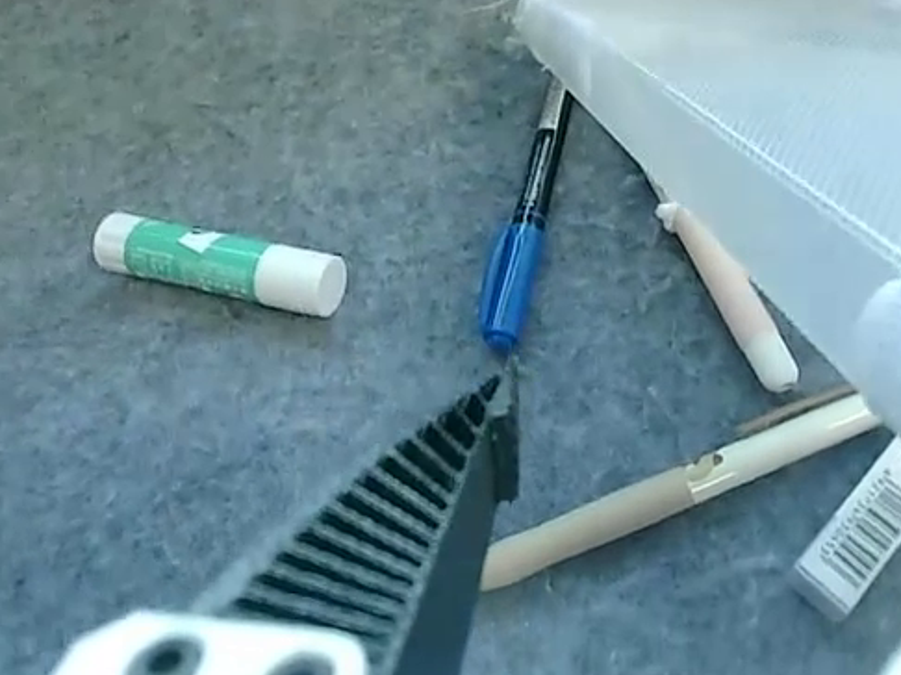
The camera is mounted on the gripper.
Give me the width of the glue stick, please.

I'd estimate 2.0cm.

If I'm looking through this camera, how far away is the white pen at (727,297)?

Its depth is about 25.5cm.

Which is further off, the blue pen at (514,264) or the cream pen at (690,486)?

The blue pen is further away.

